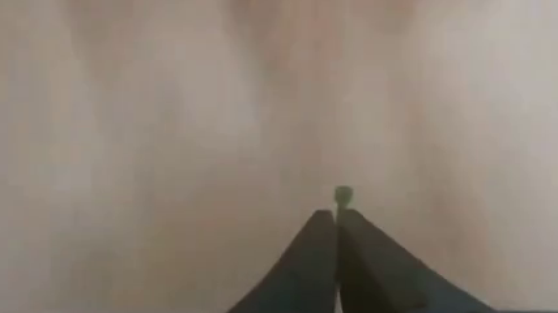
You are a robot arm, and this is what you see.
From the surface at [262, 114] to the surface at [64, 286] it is 3 inches.
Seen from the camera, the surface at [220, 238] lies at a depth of 5 inches.
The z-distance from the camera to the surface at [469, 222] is 5 inches.
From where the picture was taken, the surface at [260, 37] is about 5 inches away.
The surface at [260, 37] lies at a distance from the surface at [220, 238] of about 2 inches.
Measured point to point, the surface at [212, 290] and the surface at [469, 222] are 3 inches apart.
